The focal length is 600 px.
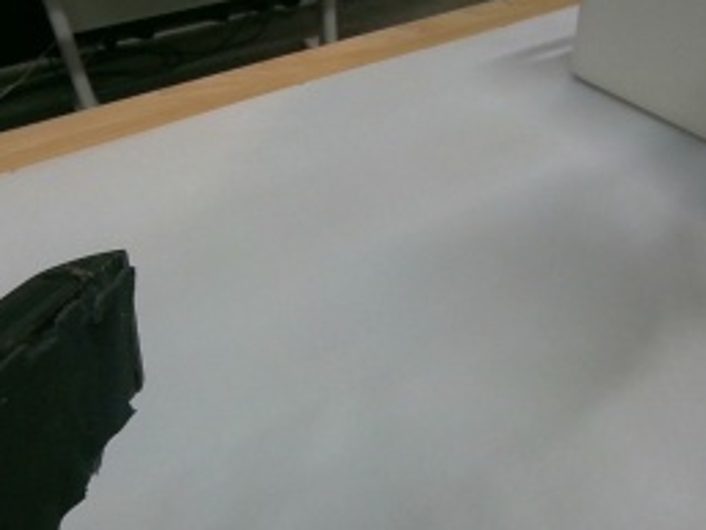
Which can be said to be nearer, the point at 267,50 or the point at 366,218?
the point at 366,218

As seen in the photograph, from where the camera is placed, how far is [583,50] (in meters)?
0.41

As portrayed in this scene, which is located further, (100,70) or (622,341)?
(100,70)

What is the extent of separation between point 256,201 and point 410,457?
0.17 metres

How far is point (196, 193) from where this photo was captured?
1.124 ft

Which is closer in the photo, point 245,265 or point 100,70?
point 245,265

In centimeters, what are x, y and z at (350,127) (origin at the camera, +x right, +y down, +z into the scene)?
(-0.2, -9.0, 39.1)

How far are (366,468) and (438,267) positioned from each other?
0.11m

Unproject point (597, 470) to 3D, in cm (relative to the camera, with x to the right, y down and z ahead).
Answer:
(8.6, 7.3, 20.8)

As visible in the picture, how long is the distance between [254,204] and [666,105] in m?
0.27

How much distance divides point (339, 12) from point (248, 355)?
229.1 cm

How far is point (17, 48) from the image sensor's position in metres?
1.92

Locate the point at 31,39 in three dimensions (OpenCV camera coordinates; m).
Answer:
(-1.026, -0.720, 1.921)

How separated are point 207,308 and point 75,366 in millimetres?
202

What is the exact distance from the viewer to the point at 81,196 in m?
0.34

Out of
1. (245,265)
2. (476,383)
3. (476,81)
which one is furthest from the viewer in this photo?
(476,81)

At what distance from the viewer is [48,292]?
0.08m

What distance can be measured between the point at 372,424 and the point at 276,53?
6.491ft

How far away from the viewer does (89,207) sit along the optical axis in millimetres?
336

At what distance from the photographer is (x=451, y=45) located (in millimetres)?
487

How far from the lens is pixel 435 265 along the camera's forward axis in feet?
0.95

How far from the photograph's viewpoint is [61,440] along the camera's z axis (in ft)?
0.24

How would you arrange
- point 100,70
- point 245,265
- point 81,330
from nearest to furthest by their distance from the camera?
point 81,330 → point 245,265 → point 100,70
